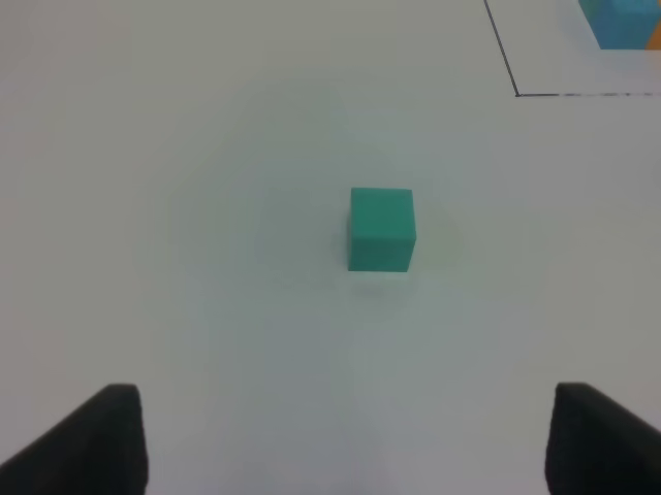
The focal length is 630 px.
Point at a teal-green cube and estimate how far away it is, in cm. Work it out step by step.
Position in the image: (382, 229)
Endpoints: (381, 270), (383, 189)
Apparent size = sqrt((383 - 381)^2 + (270 - 189)^2) = 81 px
Actual size ≈ 5.2 cm
Distance from the camera = focal length * actual size / apparent size = 630 * 5.2 / 81 = 40.4 cm
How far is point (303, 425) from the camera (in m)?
0.345
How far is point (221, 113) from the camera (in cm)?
48.7
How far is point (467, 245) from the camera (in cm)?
41.8
